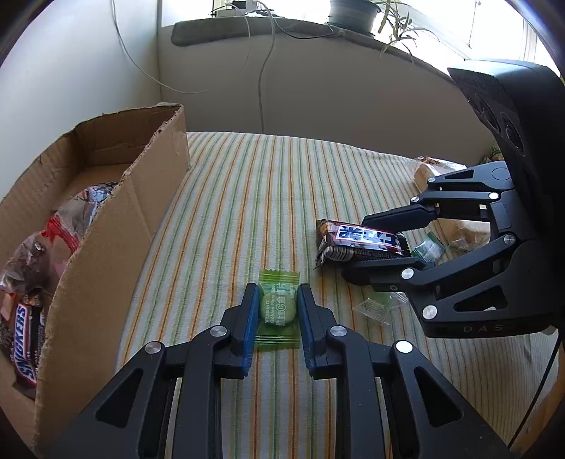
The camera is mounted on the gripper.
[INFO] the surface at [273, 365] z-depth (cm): 10
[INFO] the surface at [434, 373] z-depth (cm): 5
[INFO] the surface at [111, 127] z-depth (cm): 16
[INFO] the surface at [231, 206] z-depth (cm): 17
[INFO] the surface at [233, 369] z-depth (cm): 6
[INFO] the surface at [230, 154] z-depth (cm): 21
